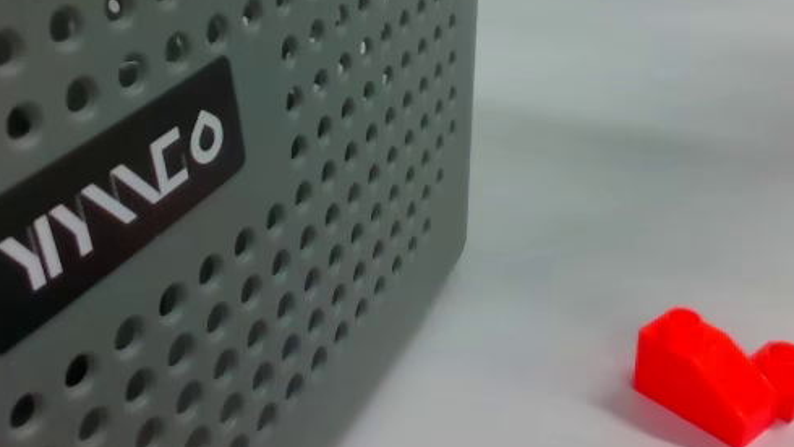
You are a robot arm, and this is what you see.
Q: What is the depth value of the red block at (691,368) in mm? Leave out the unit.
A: 245
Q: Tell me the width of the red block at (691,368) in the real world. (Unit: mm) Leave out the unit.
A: 23
